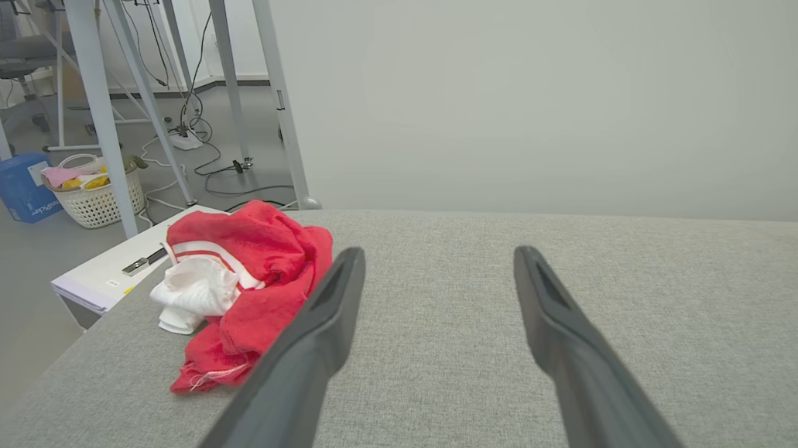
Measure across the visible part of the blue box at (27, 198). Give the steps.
Actual span ≈ 21.3 cm
Edges: (13, 157), (36, 221)
Span in pixels = √((36 − 13)² + (221 − 157)²) = 68 px
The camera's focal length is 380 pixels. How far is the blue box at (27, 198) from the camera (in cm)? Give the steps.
Distance from the camera = focal length × actual span ÷ span in pixels = 380 × 21.3 ÷ 68 = 119.0 cm
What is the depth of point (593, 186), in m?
0.656
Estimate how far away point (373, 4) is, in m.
0.556
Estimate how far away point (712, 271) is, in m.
0.345
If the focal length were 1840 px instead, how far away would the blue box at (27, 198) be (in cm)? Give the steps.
Distance from the camera = focal length × actual span ÷ span in pixels = 1840 × 21.3 ÷ 68 = 576.4 cm
